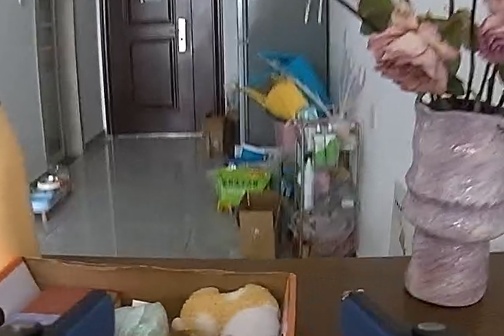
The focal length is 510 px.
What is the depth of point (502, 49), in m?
0.409
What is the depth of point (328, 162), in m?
2.064
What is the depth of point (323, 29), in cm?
296.3
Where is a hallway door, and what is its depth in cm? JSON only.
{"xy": [155, 41], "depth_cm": 465.6}
